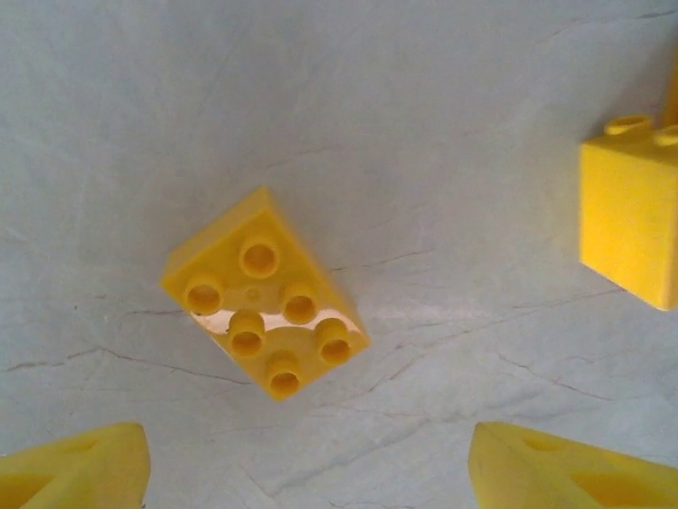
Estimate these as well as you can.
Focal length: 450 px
1. Is the yellow brick near [630, 162] to the right of the yellow lego near [245, 277] or to the left of it, in the image?
right
2. To land on the yellow lego near [245, 277], should the yellow brick near [630, 162] move up or down on screen?
down
